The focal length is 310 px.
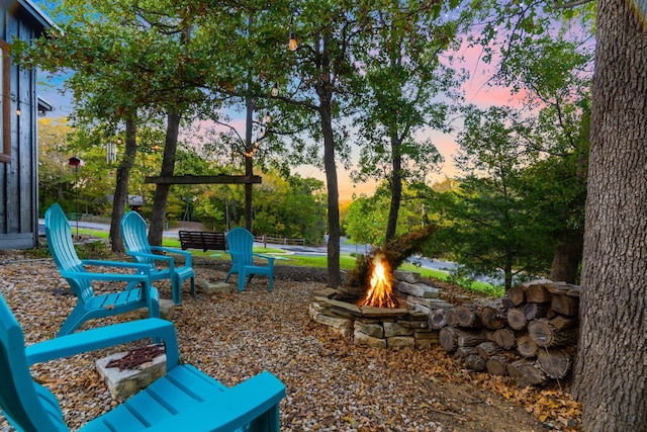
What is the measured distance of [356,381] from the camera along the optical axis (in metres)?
2.13

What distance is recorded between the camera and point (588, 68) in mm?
4586

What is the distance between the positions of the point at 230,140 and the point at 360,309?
19.1ft

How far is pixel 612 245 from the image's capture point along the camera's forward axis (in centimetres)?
187

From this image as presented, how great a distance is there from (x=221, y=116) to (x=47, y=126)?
17.6 meters

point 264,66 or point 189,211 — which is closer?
point 264,66

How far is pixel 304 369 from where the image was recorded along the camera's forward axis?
2.25 metres

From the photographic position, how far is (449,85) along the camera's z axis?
7051 millimetres

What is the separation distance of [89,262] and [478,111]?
5774 mm

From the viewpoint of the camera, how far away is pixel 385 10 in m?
3.55

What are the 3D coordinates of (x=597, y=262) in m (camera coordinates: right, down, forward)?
(1.72, 0.29, 1.94)

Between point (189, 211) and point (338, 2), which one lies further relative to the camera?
point (189, 211)

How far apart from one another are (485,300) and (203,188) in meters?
20.9

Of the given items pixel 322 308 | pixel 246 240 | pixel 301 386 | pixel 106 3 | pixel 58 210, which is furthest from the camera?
pixel 106 3

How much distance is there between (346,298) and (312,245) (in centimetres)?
2172

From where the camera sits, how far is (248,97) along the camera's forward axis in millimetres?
4219

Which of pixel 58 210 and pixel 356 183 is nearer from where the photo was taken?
pixel 58 210

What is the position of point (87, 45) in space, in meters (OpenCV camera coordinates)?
(-2.71, -1.96, 3.56)

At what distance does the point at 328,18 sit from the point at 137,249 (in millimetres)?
3452

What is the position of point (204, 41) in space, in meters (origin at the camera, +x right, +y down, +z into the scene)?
(-1.64, -2.40, 4.27)

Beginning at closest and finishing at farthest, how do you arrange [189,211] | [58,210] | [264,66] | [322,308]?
[58,210] < [322,308] < [264,66] < [189,211]

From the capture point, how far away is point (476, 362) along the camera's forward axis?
97.1 inches

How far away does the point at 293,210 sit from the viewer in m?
23.4
